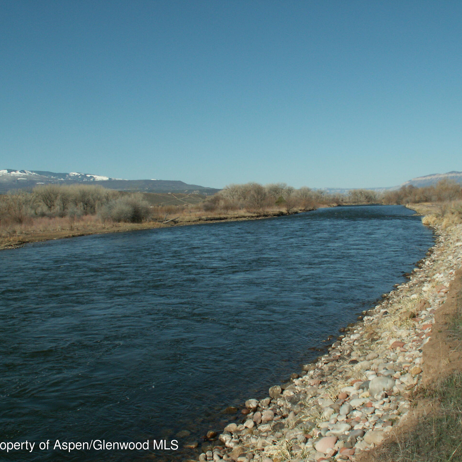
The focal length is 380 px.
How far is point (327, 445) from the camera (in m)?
4.801
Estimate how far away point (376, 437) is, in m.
4.605
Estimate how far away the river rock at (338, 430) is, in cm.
511.3
